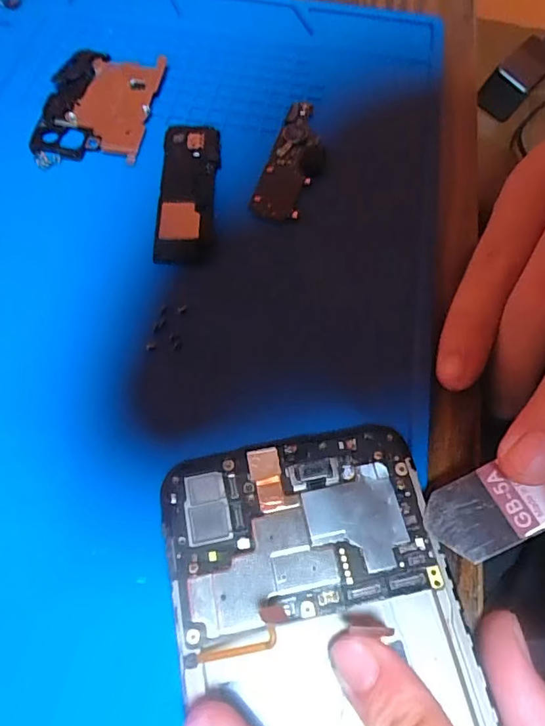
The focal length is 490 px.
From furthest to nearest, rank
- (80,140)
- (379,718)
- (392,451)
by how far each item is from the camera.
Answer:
(80,140) > (392,451) > (379,718)

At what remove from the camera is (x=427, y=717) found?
0.101 metres

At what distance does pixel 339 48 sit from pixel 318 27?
0.72 inches

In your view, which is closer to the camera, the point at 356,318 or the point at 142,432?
the point at 142,432

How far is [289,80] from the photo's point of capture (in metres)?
0.222

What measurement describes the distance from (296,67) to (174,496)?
0.647 ft

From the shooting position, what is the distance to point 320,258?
0.180 meters

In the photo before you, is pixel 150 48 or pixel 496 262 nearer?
pixel 496 262

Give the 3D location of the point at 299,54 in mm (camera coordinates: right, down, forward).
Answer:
(13, -145, 229)

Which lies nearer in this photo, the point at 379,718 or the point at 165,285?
the point at 379,718

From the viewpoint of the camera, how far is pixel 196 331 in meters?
0.163

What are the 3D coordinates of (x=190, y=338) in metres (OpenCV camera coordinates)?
(-0.027, -0.008, 0.161)

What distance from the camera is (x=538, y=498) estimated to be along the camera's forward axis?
0.411ft

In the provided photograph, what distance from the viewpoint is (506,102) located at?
2.109ft

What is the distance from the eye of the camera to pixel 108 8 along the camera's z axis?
0.240 m

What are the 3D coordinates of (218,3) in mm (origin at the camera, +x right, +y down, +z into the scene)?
(-26, -178, 241)

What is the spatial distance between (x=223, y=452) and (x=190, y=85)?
0.550 feet

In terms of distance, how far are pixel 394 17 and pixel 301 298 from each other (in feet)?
0.547

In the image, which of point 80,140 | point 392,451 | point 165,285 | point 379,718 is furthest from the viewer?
point 80,140

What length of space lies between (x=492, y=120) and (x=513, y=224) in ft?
2.034

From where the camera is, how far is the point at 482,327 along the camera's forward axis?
0.152 m

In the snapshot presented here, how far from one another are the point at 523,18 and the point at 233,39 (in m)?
0.787

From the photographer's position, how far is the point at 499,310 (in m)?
0.151
